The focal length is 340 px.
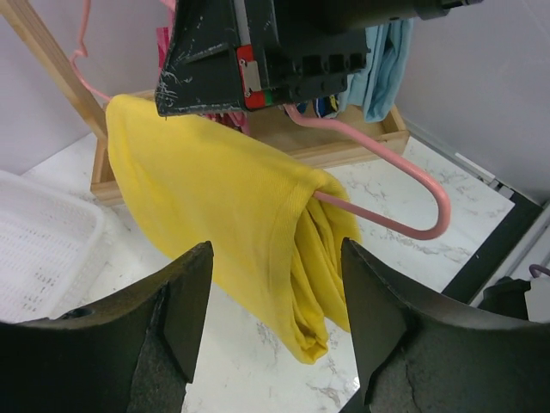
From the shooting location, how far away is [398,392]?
0.08 meters

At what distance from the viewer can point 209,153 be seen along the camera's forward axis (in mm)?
222

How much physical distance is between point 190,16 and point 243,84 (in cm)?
5.7

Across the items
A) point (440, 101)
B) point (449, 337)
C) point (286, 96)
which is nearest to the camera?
point (449, 337)

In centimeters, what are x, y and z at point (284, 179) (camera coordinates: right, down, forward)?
(0.3, -1.5, 18.2)

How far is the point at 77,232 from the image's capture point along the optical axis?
0.57 meters

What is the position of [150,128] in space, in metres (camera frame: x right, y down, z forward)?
(-0.101, -0.062, 0.262)

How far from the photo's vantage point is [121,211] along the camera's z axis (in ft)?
2.01

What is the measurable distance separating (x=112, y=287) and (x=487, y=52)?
70.4 cm

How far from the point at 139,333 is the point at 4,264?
663 mm

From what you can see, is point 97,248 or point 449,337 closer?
point 449,337

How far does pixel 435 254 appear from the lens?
54.0cm

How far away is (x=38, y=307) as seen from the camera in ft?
1.73

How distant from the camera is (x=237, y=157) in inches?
8.12

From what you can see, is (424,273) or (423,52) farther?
(423,52)

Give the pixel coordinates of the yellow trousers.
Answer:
[223, 198]

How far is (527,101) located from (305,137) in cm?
37.0

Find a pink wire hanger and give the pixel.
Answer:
(404, 163)

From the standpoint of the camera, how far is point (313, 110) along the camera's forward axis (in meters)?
0.61
